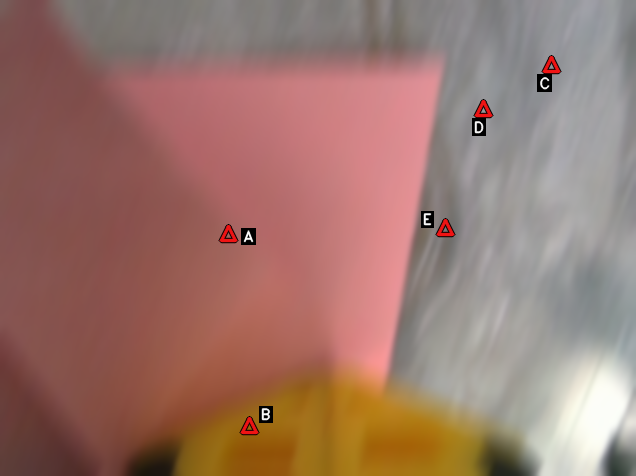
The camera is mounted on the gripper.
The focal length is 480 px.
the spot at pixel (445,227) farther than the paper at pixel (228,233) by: 4.3 centimetres
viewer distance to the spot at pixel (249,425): 7.2 centimetres
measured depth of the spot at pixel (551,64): 11.7 centimetres
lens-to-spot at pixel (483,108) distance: 10.1 centimetres
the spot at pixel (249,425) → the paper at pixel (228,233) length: 2.9 centimetres
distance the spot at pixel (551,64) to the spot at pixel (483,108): 3.2 centimetres
